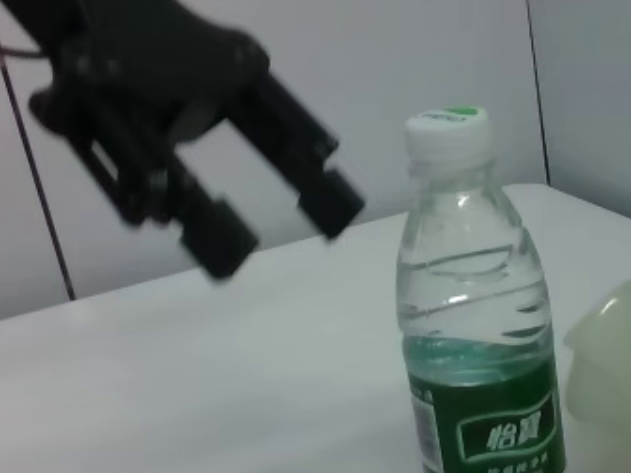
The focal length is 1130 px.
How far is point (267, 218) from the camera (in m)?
0.90
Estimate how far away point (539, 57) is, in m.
0.95
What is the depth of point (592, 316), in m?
0.54
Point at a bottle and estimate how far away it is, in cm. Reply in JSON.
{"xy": [474, 318], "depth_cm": 42.4}
